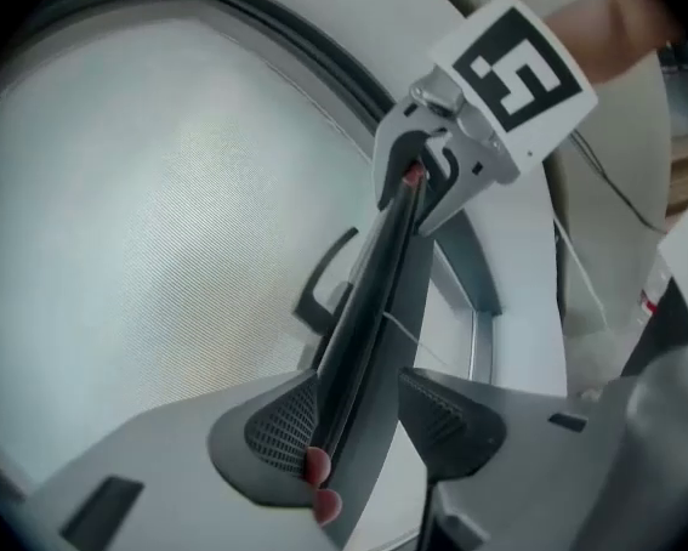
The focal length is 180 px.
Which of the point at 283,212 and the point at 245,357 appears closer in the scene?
the point at 245,357

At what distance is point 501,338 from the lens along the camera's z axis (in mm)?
591

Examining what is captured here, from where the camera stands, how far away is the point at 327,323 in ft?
0.60

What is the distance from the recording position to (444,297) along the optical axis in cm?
55.0

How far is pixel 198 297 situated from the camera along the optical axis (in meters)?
0.14

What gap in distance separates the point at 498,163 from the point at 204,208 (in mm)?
266

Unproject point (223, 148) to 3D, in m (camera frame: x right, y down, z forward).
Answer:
(-0.151, -0.159, 0.183)

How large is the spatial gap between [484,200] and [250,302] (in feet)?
1.91

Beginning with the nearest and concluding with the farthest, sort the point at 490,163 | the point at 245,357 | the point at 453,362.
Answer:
the point at 490,163 → the point at 245,357 → the point at 453,362

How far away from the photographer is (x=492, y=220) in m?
0.43

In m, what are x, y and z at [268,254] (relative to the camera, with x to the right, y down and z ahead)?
(-0.084, -0.024, 0.197)

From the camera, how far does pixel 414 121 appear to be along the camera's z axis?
120 mm

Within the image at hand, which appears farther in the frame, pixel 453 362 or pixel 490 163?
pixel 453 362

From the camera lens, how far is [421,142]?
0.499 ft

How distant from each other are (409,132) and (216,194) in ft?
0.66

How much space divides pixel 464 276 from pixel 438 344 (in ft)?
0.95

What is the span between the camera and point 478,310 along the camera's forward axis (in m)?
0.68

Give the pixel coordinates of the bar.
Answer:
[379,282]
